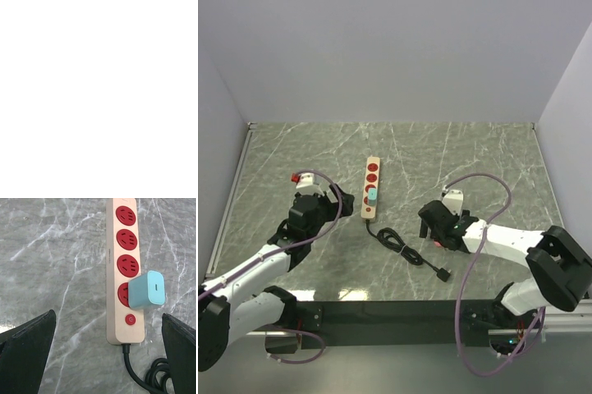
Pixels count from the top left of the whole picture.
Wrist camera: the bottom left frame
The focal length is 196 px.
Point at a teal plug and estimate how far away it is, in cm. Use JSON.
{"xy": [146, 290], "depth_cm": 23.6}
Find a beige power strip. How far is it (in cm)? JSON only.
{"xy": [126, 268], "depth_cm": 28.4}
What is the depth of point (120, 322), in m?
0.256
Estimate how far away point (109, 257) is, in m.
0.299
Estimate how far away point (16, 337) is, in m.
0.093
